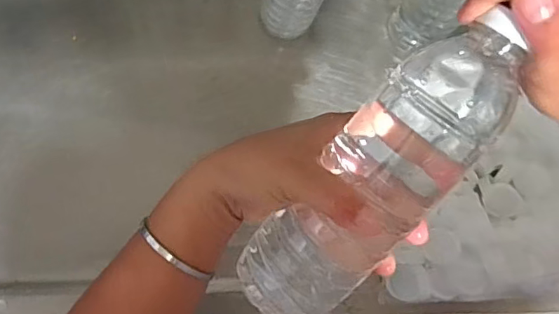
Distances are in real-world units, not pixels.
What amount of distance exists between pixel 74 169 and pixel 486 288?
1.333ft

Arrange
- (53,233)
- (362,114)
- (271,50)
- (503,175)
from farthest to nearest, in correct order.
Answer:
(271,50)
(503,175)
(53,233)
(362,114)

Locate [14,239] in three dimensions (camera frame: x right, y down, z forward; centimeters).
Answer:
(-26.6, 8.2, 46.0)

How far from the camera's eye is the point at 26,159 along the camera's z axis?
0.484 m

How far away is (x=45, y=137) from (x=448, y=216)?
16.15 inches

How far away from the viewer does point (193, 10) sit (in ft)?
1.899

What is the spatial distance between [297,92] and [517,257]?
0.249m

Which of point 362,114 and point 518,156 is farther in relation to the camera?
point 518,156

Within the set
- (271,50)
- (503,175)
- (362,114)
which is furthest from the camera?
(271,50)

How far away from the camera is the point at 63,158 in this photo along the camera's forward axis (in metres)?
0.495

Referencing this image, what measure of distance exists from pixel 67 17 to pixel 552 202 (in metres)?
0.522

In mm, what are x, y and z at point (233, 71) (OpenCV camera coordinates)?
(-55, -101, 554)

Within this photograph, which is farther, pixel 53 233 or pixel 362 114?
pixel 53 233

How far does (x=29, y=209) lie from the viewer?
1.546 feet

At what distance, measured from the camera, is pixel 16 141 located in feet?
1.583

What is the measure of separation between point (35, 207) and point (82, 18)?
0.724ft

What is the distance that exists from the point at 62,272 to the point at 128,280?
20.6cm

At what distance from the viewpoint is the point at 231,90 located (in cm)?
54.5

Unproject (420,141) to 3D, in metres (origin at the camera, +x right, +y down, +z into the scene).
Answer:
(0.076, -0.010, 0.293)

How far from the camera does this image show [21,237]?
463mm

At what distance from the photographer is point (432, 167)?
0.958 feet

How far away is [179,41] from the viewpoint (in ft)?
1.822
